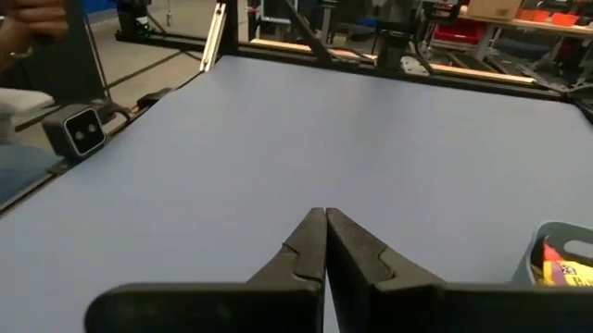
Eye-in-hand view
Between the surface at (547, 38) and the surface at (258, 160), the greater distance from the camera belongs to the surface at (547, 38).
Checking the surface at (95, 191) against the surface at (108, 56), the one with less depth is the surface at (95, 191).
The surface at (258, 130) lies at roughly 16.2 inches from the camera.
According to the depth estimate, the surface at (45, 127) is 11.8 inches from the camera.
